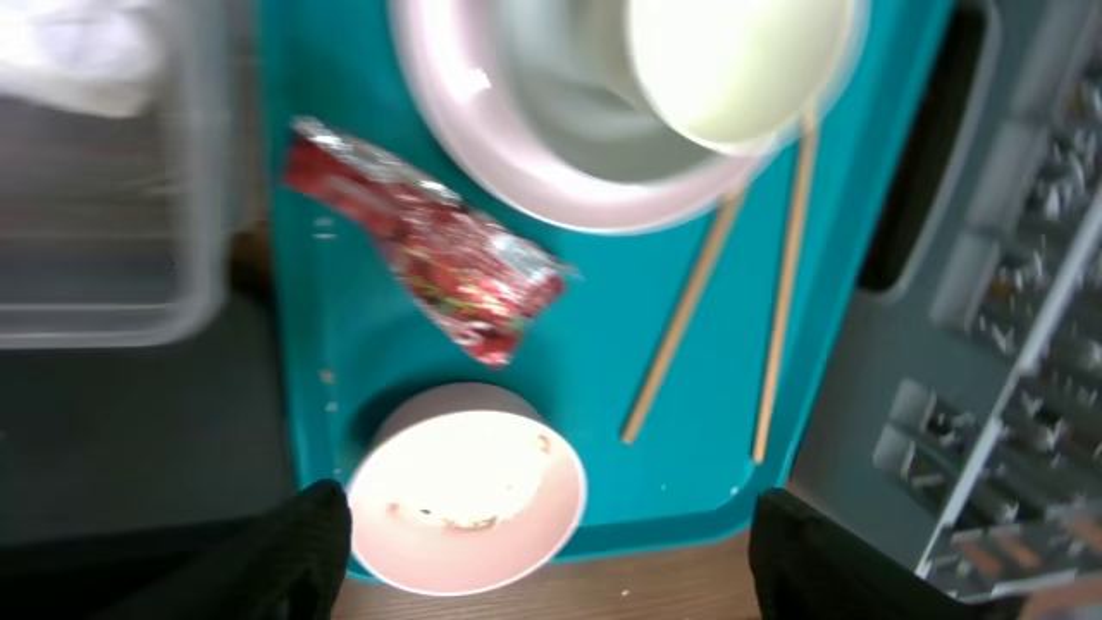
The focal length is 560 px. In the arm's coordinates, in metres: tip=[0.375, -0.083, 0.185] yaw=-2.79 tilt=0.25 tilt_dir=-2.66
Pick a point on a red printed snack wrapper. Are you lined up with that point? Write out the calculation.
Red printed snack wrapper: at (479, 276)
Spot straight below the gripper: (454, 232)
Gap right in the image ≈ 0.010 m
Gap up in the image ≈ -0.022 m
Image right, in the arm's axes = (cos(yaw), sin(yaw)) = (cos(-2.79), sin(-2.79)) = (-0.939, -0.344)
Image up, in the arm's axes = (-sin(yaw), cos(yaw)) = (0.344, -0.939)
Move = gap right · image right + gap up · image up = 0.010 · (-0.939, -0.344) + (-0.022) · (0.344, -0.939) = (-0.017, 0.017) m
Goal = tip + move = (0.375, -0.083) + (-0.017, 0.017) = (0.358, -0.066) m
Length of the move = √((-0.017)² + 0.017²) = 0.024 m
Lined up (within 0.02 m)? 0.024 ≥ 0.02, so no
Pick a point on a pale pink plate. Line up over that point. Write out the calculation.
Pale pink plate: at (445, 28)
Spot straight below the gripper: (454, 232)
Gap right in the image ≈ 0.001 m
Gap up in the image ≈ 0.082 m
Image right, in the arm's axes = (cos(yaw), sin(yaw)) = (cos(-2.79), sin(-2.79)) = (-0.939, -0.344)
Image up, in the arm's axes = (-sin(yaw), cos(yaw)) = (0.344, -0.939)
Move = gap right · image right + gap up · image up = 0.001 · (-0.939, -0.344) + 0.082 · (0.344, -0.939) = (0.027, -0.077) m
Goal = tip + move = (0.375, -0.083) + (0.027, -0.077) = (0.402, -0.160) m
Length of the move = √(0.027² + (-0.077)²) = 0.082 m
Lined up to begin with (within 0.02 m)? 0.082 ≥ 0.02, so no
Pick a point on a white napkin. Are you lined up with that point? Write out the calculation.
White napkin: at (81, 45)
Spot straight below the gripper: (454, 232)
Gap right in the image ≈ -0.115 m
Gap up in the image ≈ 0.073 m
Image right, in the arm's axes = (cos(yaw), sin(yaw)) = (cos(-2.79), sin(-2.79)) = (-0.939, -0.344)
Image up, in the arm's axes = (-sin(yaw), cos(yaw)) = (0.344, -0.939)
Move = gap right · image right + gap up · image up = -0.115 · (-0.939, -0.344) + 0.073 · (0.344, -0.939) = (0.133, -0.029) m
Goal = tip + move = (0.375, -0.083) + (0.133, -0.029) = (0.508, -0.112) m
Length of the move = √(0.133² + (-0.029)²) = 0.136 m
Lined up (within 0.02 m)? 0.136 ≥ 0.02, so no
